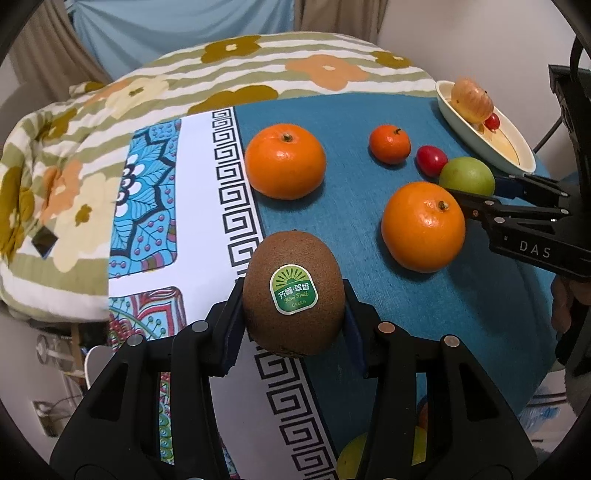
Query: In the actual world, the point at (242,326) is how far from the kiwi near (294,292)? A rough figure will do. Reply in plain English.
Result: The real-world distance between the point at (242,326) and the kiwi near (294,292) is approximately 31 millimeters.
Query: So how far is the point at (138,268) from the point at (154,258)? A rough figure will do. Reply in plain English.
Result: The segment joining the point at (138,268) and the point at (154,258) has a length of 16 millimeters.
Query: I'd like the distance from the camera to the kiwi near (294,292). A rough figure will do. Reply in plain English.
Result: In this image, the depth of the kiwi near (294,292) is roughly 87 millimeters.
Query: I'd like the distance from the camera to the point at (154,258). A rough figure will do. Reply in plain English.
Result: Measured from the camera, the point at (154,258) is 142 millimeters away.
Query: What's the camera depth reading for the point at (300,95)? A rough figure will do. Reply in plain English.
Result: The depth of the point at (300,95) is 553 millimeters.
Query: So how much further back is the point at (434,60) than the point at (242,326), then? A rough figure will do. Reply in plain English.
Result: The depth gap between the point at (242,326) and the farther point at (434,60) is 648 millimeters.
